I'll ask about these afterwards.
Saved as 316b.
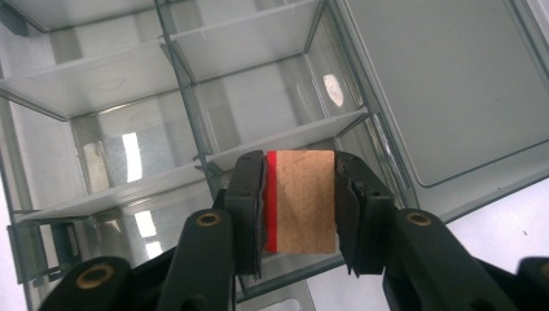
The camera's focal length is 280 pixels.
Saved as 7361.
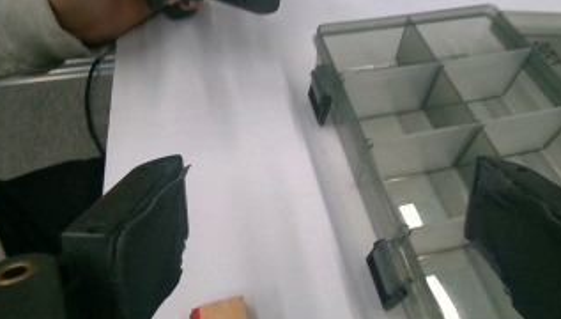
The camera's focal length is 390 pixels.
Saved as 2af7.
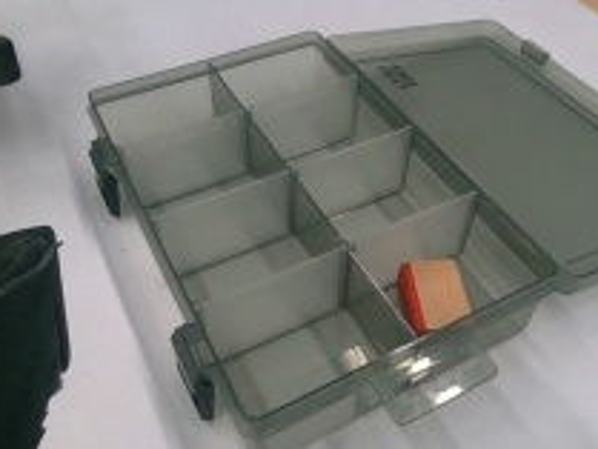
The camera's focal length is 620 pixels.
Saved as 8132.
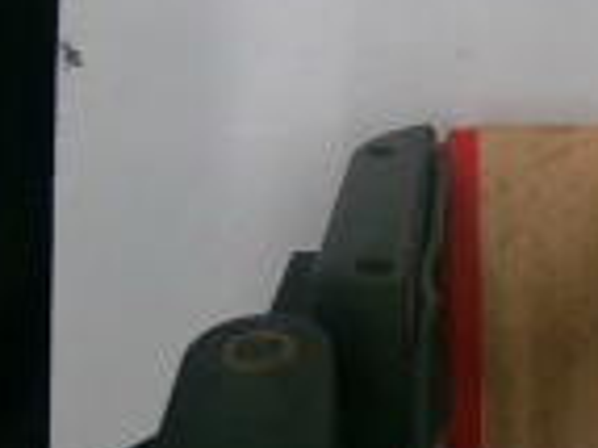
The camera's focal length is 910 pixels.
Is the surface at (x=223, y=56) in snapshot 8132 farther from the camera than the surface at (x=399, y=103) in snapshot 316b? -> nope
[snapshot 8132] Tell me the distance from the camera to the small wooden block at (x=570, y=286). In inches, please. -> around 3.2 in
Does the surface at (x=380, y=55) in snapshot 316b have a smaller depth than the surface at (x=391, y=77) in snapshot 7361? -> yep
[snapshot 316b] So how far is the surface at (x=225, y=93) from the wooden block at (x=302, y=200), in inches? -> around 3.3 in
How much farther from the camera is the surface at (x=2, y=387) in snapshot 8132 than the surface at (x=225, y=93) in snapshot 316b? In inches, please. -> 2.3 in
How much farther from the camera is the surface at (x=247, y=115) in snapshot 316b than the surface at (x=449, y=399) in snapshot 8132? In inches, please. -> 2.2 in
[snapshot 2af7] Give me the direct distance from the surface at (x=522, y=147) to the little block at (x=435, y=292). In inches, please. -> around 4.9 in
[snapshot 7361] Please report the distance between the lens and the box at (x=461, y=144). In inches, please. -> around 8.3 in
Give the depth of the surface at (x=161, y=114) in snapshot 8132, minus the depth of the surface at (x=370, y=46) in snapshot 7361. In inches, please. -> -5.8 in
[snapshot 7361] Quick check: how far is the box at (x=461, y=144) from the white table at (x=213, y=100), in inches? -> around 6.3 in
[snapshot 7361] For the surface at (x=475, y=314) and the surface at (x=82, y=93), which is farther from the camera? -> the surface at (x=82, y=93)
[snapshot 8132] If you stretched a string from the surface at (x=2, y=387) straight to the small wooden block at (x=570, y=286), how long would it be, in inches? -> around 5.9 in
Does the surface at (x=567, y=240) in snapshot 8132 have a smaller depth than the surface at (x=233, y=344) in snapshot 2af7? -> yep
